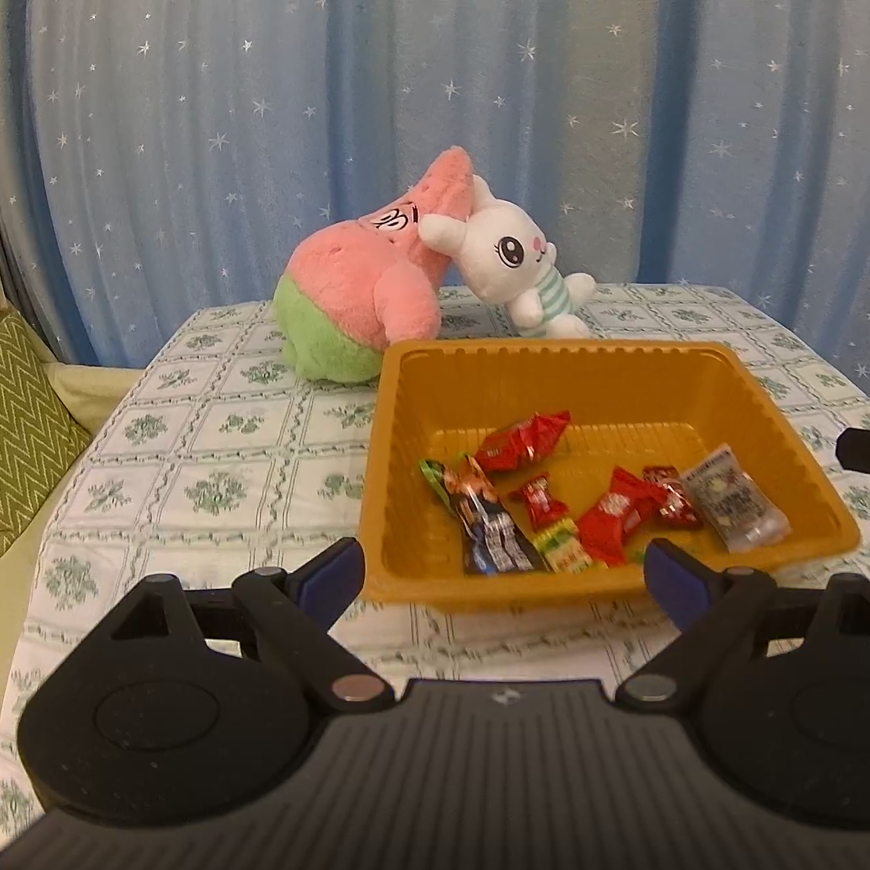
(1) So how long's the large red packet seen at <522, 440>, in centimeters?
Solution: 6.7 cm
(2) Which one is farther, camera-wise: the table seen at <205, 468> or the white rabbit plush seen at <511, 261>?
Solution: The white rabbit plush
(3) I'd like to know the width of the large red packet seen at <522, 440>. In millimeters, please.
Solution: 29 mm
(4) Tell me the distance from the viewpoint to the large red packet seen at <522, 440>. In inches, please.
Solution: 12.8 in
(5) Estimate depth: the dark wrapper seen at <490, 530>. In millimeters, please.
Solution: 278 mm
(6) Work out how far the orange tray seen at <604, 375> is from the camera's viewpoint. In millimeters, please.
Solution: 370 mm
